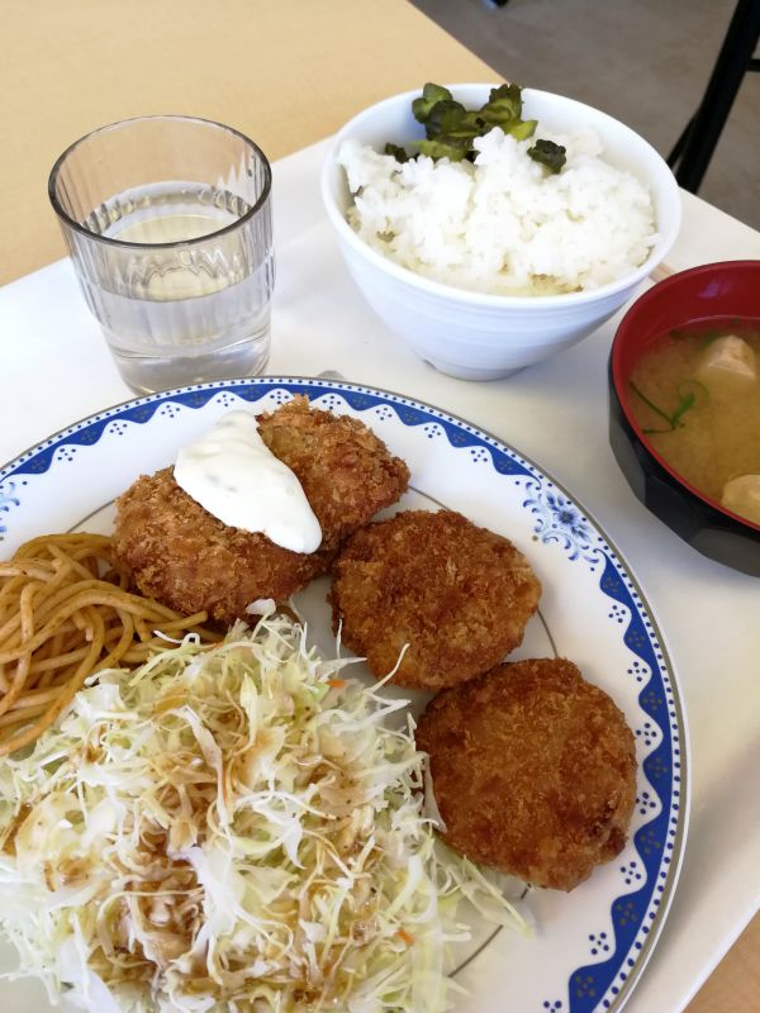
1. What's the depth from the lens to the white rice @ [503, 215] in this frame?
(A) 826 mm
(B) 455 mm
B
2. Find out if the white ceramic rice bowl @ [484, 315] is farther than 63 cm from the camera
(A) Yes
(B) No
B
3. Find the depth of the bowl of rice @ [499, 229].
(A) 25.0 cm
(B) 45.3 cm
B
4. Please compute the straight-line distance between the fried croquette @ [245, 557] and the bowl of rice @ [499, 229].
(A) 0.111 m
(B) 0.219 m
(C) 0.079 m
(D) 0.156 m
D
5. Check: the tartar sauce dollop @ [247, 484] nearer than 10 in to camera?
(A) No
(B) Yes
A
